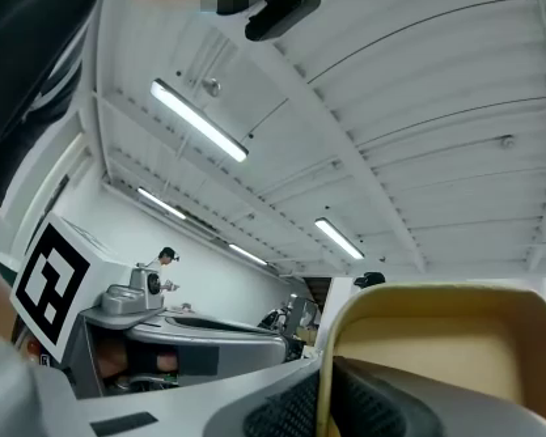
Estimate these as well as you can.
1. I need to know: is point (435, 166) nearer the camera than point (465, 98) is?
No.
2. Where along the depth axis is point (312, 204), counting from the camera? Roughly is fine.
~3.5 m.
3. how far point (435, 166) from point (259, 83)
Roughly is fine.
~2.1 m.
4. What is the distance between the camera and point (365, 230)? Roughly is fine.
~3.4 m.
5. Where along the depth axis is point (426, 254), counting from the camera? Roughly is fine.
~3.1 m.
6. what depth is point (259, 83) at
Roughly is fine.
~2.0 m.
